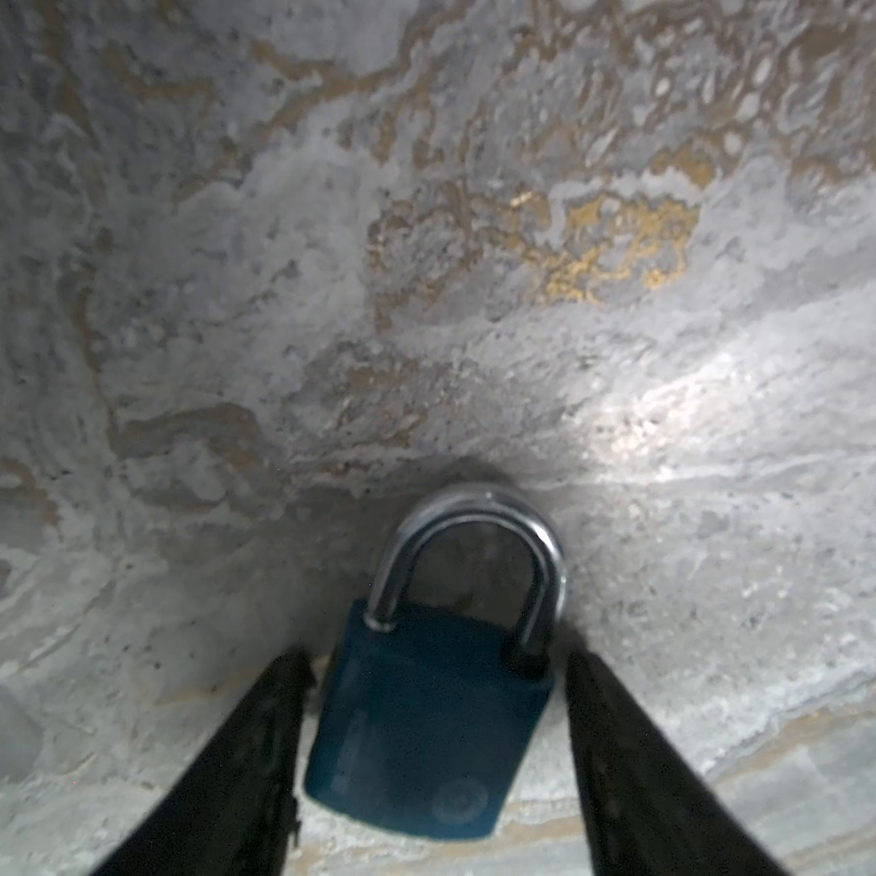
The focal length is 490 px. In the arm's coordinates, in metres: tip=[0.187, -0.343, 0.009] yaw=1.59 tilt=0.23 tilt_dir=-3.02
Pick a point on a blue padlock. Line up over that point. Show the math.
Blue padlock: at (425, 721)
Where the gripper would land: (435, 694)
Offset right in the picture ≈ -0.001 m
Offset up in the picture ≈ 0.005 m (measured parallel to the ground, though from here the point appears below the landing spot)
Picture right, in the arm's axes = (cos(yaw), sin(yaw)) = (cos(1.59), sin(1.59)) = (-0.019, 1.000)
Picture up, in the arm's axes = (-sin(yaw), cos(yaw)) = (-1.000, -0.019)
Move = offset right · picture right + offset up · picture up = -0.001 · (-0.019, 1.000) + 0.005 · (-1.000, -0.019) = (-0.005, -0.001) m
Goal = tip + move = (0.187, -0.343) + (-0.005, -0.001) = (0.182, -0.344) m
Length of the move = √((-0.005)² + (-0.001)²) = 0.005 m
Lined up to begin with (within 0.02 m)? 0.005 < 0.02, so yes
